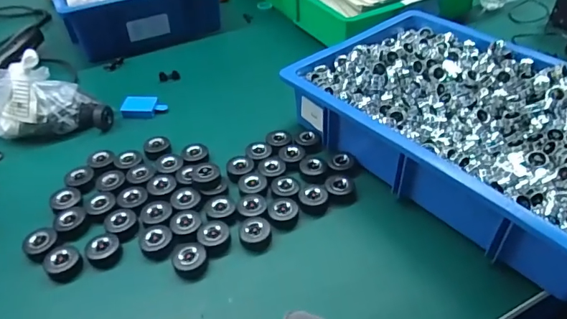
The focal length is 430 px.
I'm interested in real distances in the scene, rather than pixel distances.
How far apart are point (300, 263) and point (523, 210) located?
0.240 metres

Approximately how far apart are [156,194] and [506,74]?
19.26 inches

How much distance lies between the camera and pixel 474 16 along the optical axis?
931mm

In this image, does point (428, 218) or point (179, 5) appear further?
point (179, 5)

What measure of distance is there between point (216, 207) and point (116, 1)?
18.17 inches

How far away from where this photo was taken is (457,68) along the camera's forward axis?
626mm

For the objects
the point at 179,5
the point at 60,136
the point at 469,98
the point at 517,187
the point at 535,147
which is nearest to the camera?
the point at 517,187

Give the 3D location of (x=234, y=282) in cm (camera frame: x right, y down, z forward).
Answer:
(-5.3, 13.4, 46.7)

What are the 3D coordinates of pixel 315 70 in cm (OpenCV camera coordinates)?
(4.6, -12.9, 62.0)

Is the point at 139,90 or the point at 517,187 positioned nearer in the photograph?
the point at 517,187

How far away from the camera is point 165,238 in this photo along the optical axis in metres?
0.495

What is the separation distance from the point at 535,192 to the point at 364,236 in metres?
0.189

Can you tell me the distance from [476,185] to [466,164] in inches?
2.97

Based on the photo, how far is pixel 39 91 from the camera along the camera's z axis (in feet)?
2.048

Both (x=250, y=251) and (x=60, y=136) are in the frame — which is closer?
(x=250, y=251)

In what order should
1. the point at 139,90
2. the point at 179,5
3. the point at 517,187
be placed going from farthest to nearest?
the point at 179,5 → the point at 139,90 → the point at 517,187

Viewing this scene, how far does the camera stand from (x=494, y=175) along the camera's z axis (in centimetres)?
46.7

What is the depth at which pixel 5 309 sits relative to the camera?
1.465 feet

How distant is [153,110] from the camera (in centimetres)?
68.1

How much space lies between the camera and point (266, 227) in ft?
1.638

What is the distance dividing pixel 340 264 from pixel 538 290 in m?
0.206

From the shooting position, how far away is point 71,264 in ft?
1.548

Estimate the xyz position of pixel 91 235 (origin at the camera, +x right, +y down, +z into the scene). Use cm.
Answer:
(-22.6, 8.9, 50.5)
